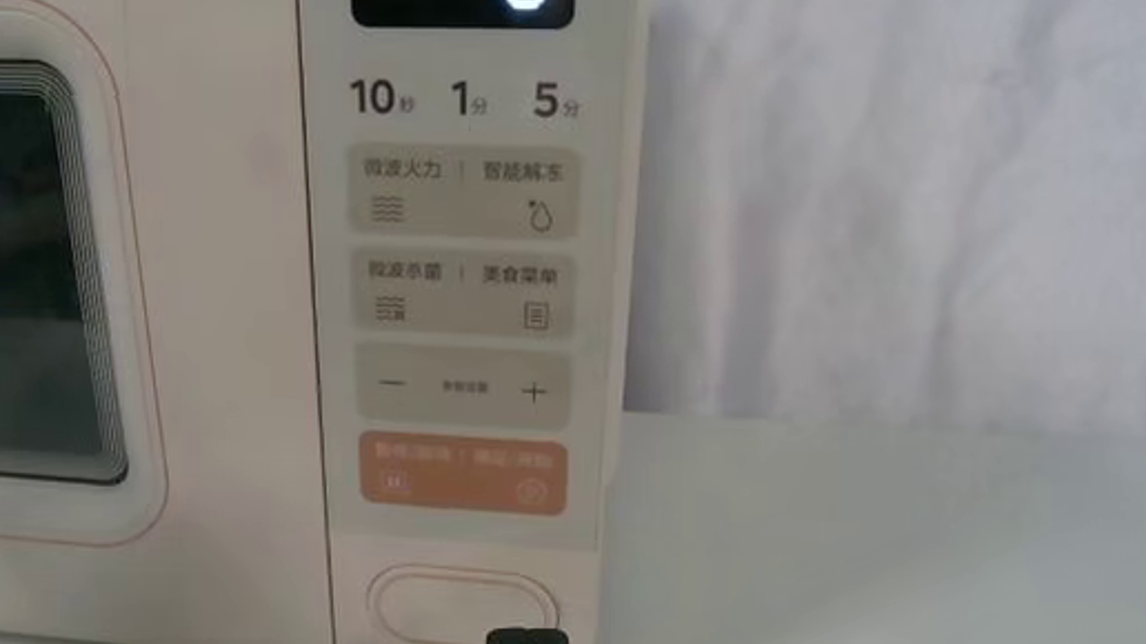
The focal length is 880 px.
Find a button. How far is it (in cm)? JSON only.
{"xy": [460, 607], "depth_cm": 26.8}
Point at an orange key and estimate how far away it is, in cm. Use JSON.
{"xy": [460, 476], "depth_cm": 25.1}
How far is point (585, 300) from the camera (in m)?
0.228
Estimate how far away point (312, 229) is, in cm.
23.1
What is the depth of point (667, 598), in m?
0.336
